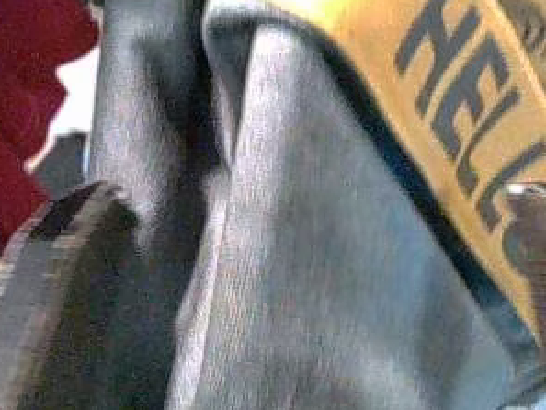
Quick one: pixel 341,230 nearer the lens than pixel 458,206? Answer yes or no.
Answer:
yes
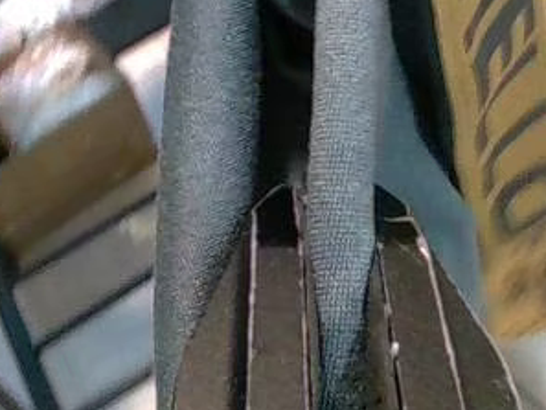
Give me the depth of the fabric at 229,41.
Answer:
9.3cm
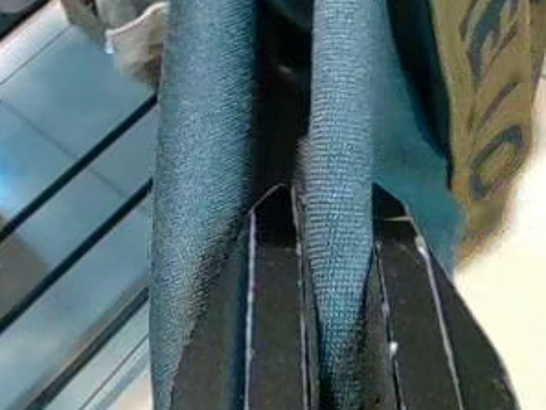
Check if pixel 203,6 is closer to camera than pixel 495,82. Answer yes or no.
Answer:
yes
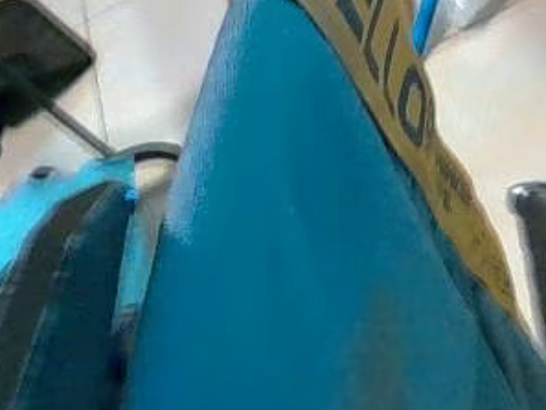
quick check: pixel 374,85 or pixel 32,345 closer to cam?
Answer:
pixel 32,345
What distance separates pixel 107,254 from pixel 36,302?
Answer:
1.9cm
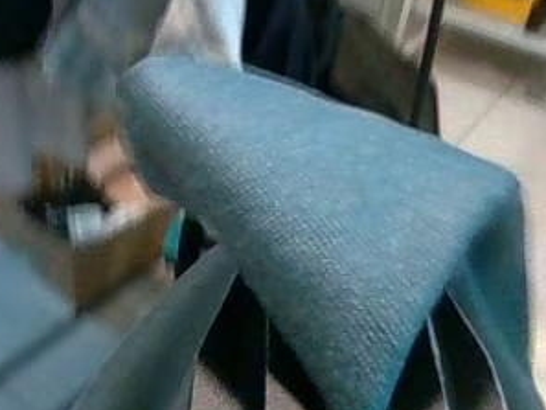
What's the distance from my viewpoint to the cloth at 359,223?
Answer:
7.9cm
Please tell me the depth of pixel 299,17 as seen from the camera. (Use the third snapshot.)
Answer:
9.8cm
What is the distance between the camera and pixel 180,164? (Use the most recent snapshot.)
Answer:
9.3cm
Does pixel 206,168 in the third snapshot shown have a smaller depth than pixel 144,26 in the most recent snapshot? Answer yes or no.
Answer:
yes
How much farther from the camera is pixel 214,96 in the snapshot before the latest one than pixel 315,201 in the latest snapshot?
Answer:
4.6cm
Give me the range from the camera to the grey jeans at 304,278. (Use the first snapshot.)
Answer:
11.3cm
